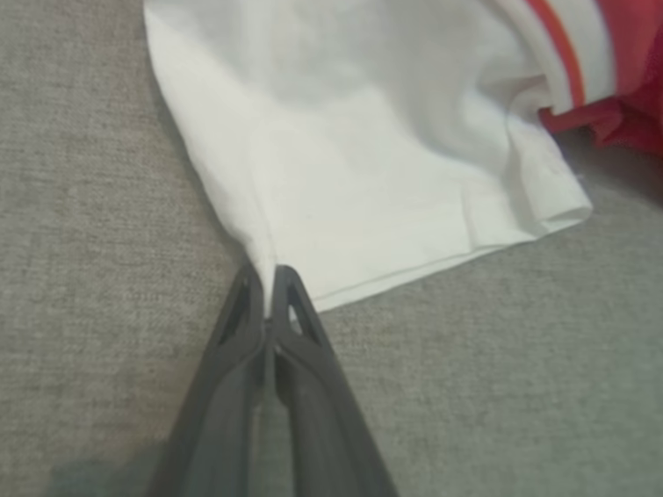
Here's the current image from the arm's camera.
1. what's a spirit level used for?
it's used to check whether a surface is perfectly horizontal or vertical.
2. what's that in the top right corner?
red fabric with white and orange-red stripes
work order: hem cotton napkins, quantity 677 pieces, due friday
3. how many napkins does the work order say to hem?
677 pieces
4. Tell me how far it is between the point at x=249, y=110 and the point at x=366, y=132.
Around 3.4 cm, point to point.
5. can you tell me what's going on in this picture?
a dark two-fingered gripper is at the edge of a white cloth lying on a grey woven surface, with some red striped fabric nearby.
